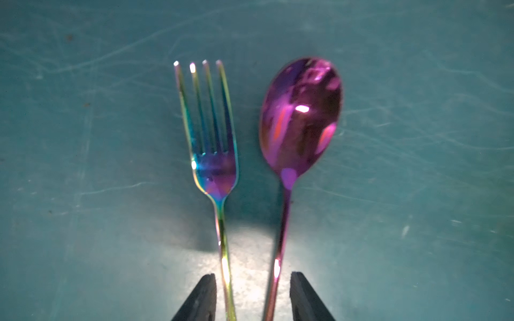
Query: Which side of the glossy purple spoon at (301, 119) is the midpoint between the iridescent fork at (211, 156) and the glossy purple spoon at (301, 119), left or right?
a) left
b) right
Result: a
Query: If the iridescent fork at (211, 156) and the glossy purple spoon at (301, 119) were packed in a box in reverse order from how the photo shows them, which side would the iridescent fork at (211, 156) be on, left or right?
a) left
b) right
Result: b
